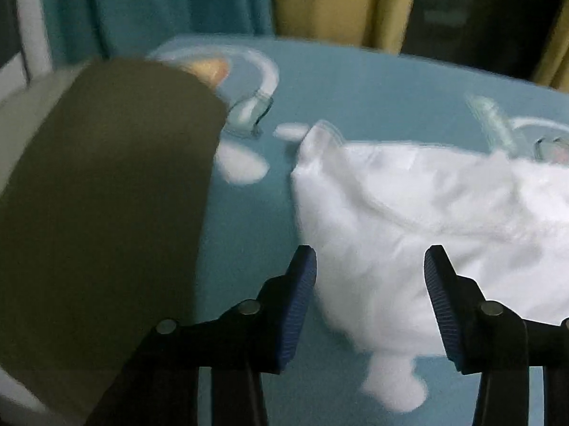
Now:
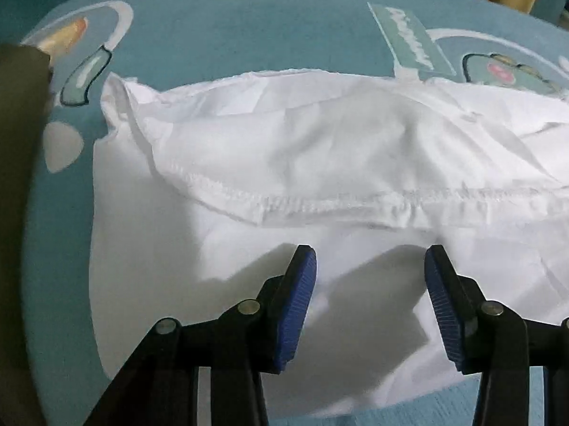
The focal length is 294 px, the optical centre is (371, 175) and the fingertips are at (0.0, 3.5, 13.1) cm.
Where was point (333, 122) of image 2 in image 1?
[469, 184]
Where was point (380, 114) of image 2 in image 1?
[496, 181]
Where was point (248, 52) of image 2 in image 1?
[387, 123]
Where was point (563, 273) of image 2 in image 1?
out of view
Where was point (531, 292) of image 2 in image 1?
out of view
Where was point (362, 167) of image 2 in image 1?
[491, 210]
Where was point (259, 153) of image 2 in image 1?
[422, 197]
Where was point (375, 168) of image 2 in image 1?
[498, 210]
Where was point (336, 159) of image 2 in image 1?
[475, 205]
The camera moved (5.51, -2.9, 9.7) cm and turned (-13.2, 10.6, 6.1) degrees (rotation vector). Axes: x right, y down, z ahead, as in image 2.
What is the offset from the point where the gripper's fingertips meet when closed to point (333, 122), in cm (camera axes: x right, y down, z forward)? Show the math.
Match in image 1: (469, 184)
Lens distortion: too large to triangulate
Depth ≈ 17.3 cm
Right of the camera = (x − centre x) × depth ÷ focal length = (333 − 371) × 17.3 ÷ 294 = -2.2 cm
Down from the camera = (y − centre y) × depth ÷ focal length = (122 − 175) × 17.3 ÷ 294 = -3.1 cm
Offset = (right, down, depth) − fingertips = (-2.2, -3.1, 17.3) − (0.0, 3.5, 13.1) = (-2.2, -6.6, 4.2) cm
Between the fingers? no
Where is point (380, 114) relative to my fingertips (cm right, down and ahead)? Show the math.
Match in image 1: (496, 181)
Lens distortion: too large to triangulate
Depth ≈ 18.1 cm
Right of the camera = (x − centre x) × depth ÷ focal length = (380 − 371) × 18.1 ÷ 294 = 0.6 cm
Down from the camera = (y − centre y) × depth ÷ focal length = (114 − 175) × 18.1 ÷ 294 = -3.8 cm
Offset = (right, down, depth) − fingertips = (0.6, -3.8, 18.1) − (0.0, 3.5, 13.1) = (0.6, -7.3, 5.0) cm
Between the fingers? no
